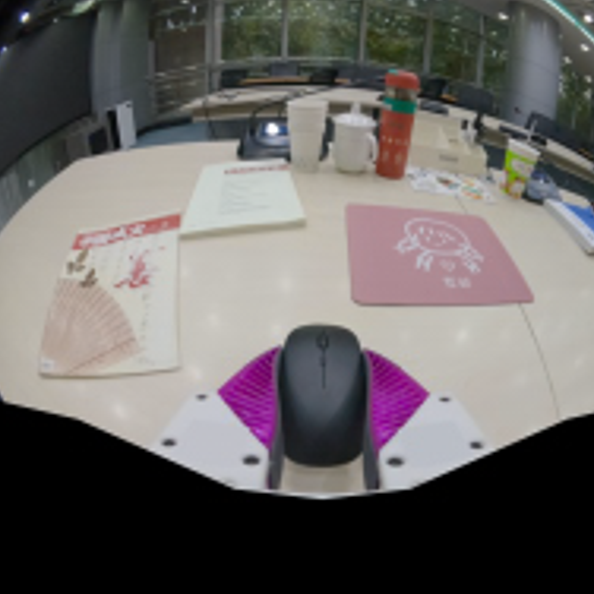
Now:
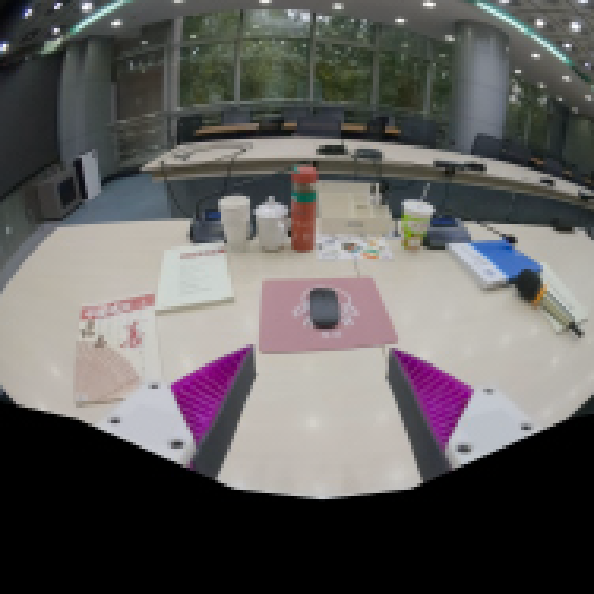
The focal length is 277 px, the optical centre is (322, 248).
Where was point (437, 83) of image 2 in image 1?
[487, 61]
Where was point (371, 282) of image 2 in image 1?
[484, 223]
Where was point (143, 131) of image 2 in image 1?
[183, 83]
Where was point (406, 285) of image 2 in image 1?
[520, 234]
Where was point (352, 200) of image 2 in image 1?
[442, 133]
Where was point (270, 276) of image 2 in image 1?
[354, 200]
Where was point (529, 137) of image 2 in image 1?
[575, 128]
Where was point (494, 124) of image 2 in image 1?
[548, 106]
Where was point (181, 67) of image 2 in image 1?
[224, 28]
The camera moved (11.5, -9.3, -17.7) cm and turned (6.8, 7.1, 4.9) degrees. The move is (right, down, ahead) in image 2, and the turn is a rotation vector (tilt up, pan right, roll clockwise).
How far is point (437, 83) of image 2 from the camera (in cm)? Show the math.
Match in image 1: (487, 61)
Lens distortion: too large to triangulate
Depth by eye ~ 481.6 cm
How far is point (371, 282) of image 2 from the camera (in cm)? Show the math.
Match in image 1: (484, 223)
Lens distortion: too large to triangulate
Depth by eye ~ 64.4 cm
